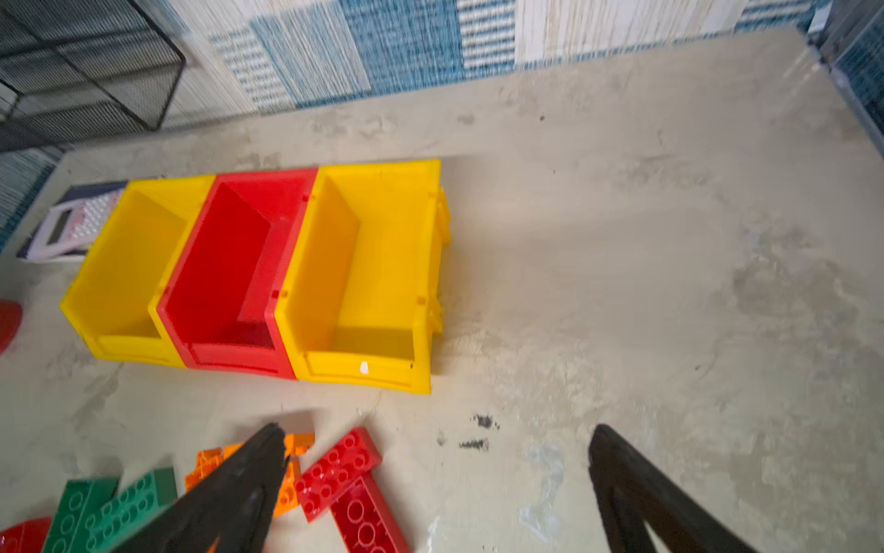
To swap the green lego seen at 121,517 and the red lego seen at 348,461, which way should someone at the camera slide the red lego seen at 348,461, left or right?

left

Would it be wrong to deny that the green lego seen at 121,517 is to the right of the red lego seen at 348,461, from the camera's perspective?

no

